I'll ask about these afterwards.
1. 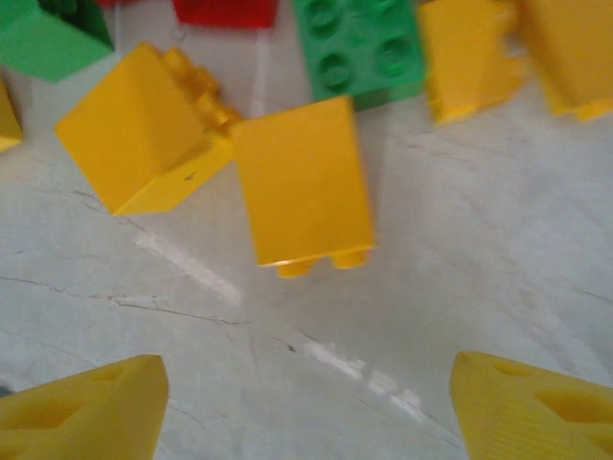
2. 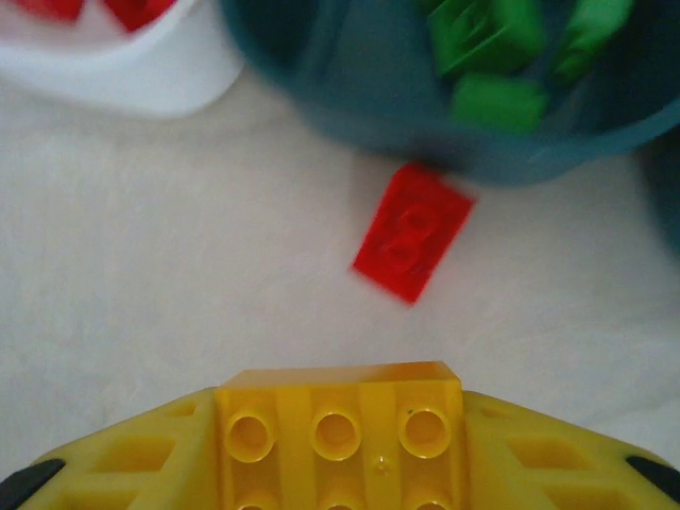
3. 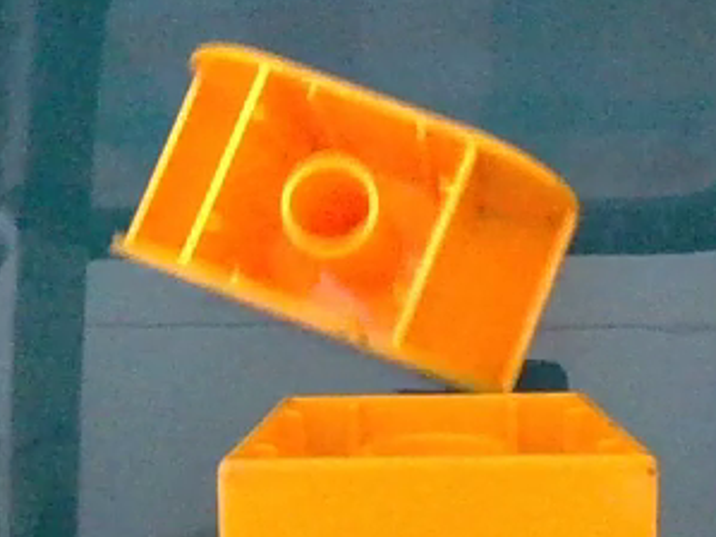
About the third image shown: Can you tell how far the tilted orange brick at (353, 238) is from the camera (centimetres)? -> 12.5
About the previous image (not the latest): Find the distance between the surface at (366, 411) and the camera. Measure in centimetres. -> 7.4
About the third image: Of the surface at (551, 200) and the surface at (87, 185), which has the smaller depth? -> surface at (551, 200)
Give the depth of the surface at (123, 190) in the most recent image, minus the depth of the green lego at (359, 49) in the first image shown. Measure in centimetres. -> 7.7
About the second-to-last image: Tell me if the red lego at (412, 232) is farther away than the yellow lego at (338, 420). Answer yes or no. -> yes
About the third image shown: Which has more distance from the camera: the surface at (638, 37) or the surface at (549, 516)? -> surface at (638, 37)
